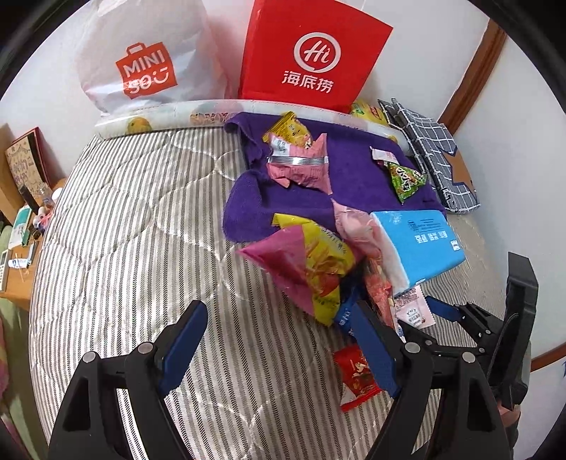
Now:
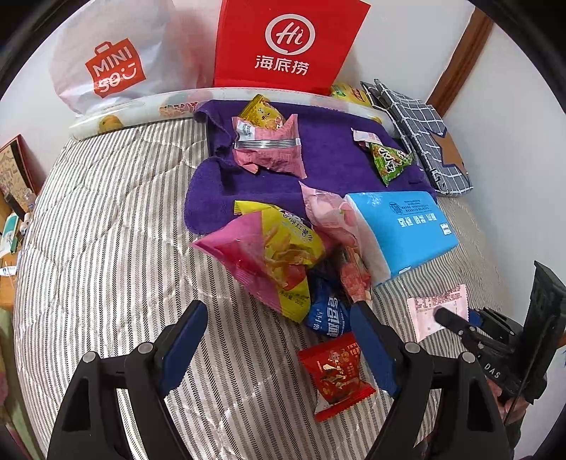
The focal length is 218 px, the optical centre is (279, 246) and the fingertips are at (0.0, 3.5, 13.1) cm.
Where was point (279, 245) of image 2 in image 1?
[318, 256]
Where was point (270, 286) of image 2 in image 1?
[307, 292]
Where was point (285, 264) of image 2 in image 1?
[322, 273]
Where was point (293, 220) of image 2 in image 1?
[330, 235]
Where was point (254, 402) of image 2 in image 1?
[286, 399]
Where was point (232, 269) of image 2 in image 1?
[274, 276]
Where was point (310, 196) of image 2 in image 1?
[341, 212]
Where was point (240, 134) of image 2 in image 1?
[274, 149]
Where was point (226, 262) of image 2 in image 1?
[268, 270]
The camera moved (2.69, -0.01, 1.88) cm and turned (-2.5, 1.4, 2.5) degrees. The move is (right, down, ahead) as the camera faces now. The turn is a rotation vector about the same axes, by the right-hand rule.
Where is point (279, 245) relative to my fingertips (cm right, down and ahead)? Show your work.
Match in image 1: (318, 256)
Lens distortion: small
With the camera's turn undone = (318, 256) rotated by (2.5, -1.4, -2.5) degrees = (313, 245)
Disparity in x = 313 − 279 = 34 px
Pixels from centre = 313 − 279 = 34 px
Depth = (focal length × move right − pixels from centre × move ahead) / disparity = (218 × 2.69 − 34 × 1.88) / 34 = (586.42 − 63.92) / 34 = 522.5 / 34 = 15.4 cm
Right of the camera = (x − centre x) × depth / focal length = (279 − 279) × 15.4 / 218 = 0.0 cm
Down from the camera = (y − centre y) × depth / focal length = (245 − 246) × 15.4 / 218 = -0.1 cm
Offset = (right, down, depth) − fingertips = (0.0, -0.1, 15.4) − (0.0, 3.5, 13.1) = (0.0, -3.6, 2.3) cm
Would the fingertips close on that exact spot? no
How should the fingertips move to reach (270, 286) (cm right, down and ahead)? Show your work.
Match in image 1: (307, 292)
Lens distortion: small
With the camera's turn undone = (307, 292) rotated by (2.5, -1.4, -2.5) degrees = (303, 281)
Disparity in x = 303 − 270 = 33 px
Pixels from centre = 303 − 279 = 24 px
Depth = (focal length × move right − pixels from centre × move ahead) / disparity = (218 × 2.69 − 24 × 1.88) / 33 = (586.42 − 45.12) / 33 = 541.3 / 33 = 16.4 cm
Right of the camera = (x − centre x) × depth / focal length = (270 − 279) × 16.4 / 218 = -0.7 cm
Down from the camera = (y − centre y) × depth / focal length = (286 − 246) × 16.4 / 218 = 3.0 cm
Offset = (right, down, depth) − fingertips = (-0.7, 3.0, 16.4) − (0.0, 3.5, 13.1) = (-0.7, -0.5, 3.3) cm
Would the fingertips close on that exact spot? no
